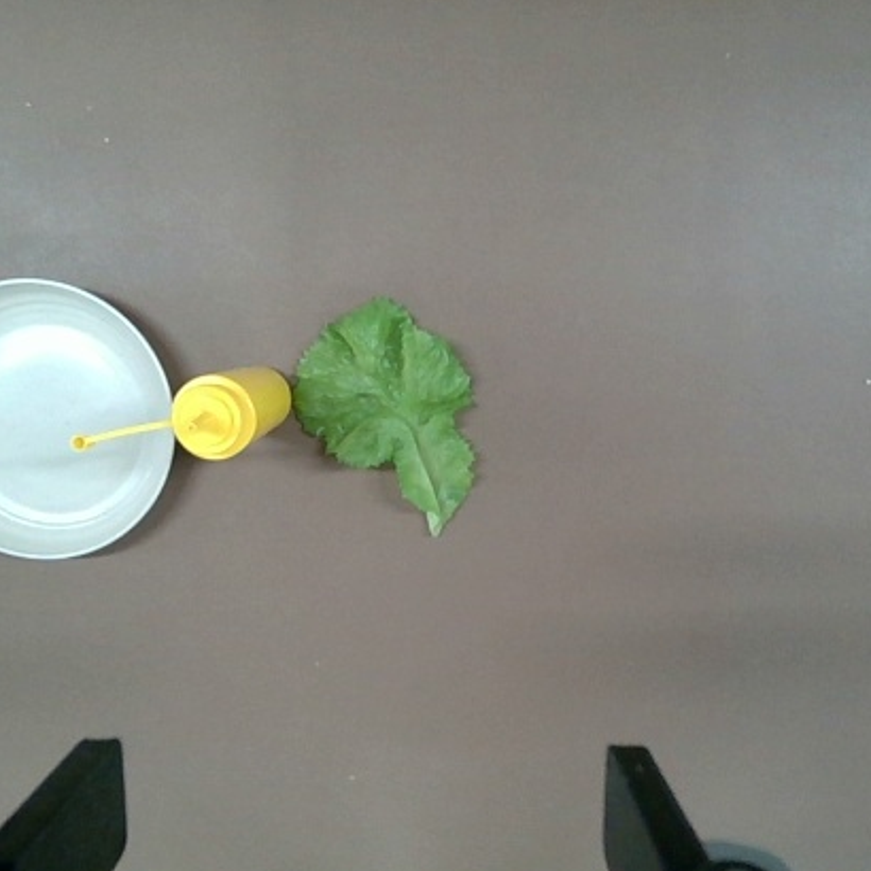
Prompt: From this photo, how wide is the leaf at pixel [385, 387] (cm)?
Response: Best guess: 14.0 centimetres.

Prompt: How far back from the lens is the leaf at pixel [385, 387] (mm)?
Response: It's 583 millimetres away.

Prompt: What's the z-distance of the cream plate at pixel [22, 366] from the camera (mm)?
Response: Roughly 590 millimetres from the viewpoint.

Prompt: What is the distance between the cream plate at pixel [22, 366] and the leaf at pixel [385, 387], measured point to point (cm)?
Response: Straight line: 26.3 centimetres.

